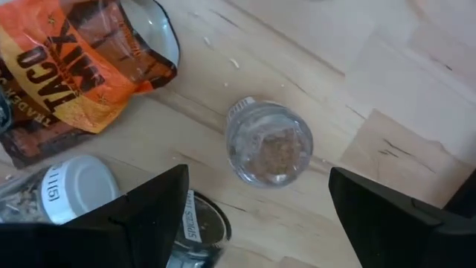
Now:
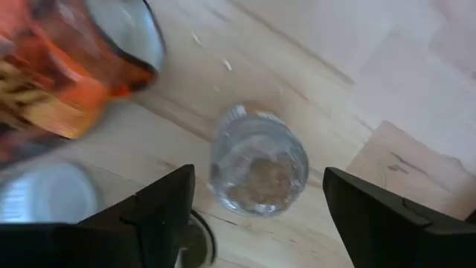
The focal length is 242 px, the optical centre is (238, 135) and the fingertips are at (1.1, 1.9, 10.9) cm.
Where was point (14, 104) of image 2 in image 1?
[44, 104]
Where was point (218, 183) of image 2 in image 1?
[236, 159]
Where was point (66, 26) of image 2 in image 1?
[100, 25]
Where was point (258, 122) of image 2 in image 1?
[267, 106]
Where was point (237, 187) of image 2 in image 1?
[253, 162]
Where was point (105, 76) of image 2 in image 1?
[134, 72]
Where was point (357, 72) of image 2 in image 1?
[348, 67]
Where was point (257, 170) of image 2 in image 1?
[270, 145]
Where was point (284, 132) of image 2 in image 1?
[291, 114]
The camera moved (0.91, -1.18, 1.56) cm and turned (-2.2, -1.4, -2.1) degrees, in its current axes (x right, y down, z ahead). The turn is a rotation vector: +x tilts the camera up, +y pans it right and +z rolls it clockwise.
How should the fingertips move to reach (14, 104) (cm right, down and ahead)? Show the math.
Match in image 1: (44, 104)
Lens distortion: small
Without the rotation = (44, 104) rotated by (2.2, 1.4, 2.1) degrees = (54, 88)
Disparity in x = 54 − 14 = 40 px
Pixels from centre = 54 − 238 = -184 px
Depth = (focal length × move right − pixels from centre × move ahead) ÷ disparity = (242 × 0.91 − (-184) × 1.56) ÷ 40 = (220.22 − (-287.04)) ÷ 40 = 507.26 ÷ 40 = 12.7 cm
Right of the camera ≈ -11.9 cm
Down from the camera ≈ -1.7 cm
From the fingertips = (right, down, depth) − fingertips = (-11.9, -1.7, 12.7) − (1.1, 1.9, 10.9) = (-13.0, -3.6, 1.8) cm
Between the fingers? no
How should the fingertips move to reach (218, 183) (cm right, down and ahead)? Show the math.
Match in image 1: (236, 159)
Lens distortion: small
Without the rotation = (236, 159) rotated by (2.2, 1.4, 2.1) degrees = (241, 150)
Disparity in y = 150 − 183 = -33 px
Pixels from centre = 150 − 135 = 15 px
Depth = (focal length × move down − pixels from centre × move ahead) ÷ disparity = (242 × (-1.18) − 15 × 1.56) ÷ (-33) = (-285.56 − 23.4) ÷ (-33) = -308.96 ÷ (-33) = 9.4 cm
Right of the camera = (x − centre x) × depth ÷ focal length = (218 − 238) × 9.4 ÷ 242 = -0.8 cm
Down from the camera = (y − centre y) × depth ÷ focal length = (183 − 135) × 9.4 ÷ 242 = 1.9 cm
From the fingertips = (right, down, depth) − fingertips = (-0.8, 1.9, 9.4) − (1.1, 1.9, 10.9) = (-1.9, 0.0, -1.5) cm
Between the fingers? yes
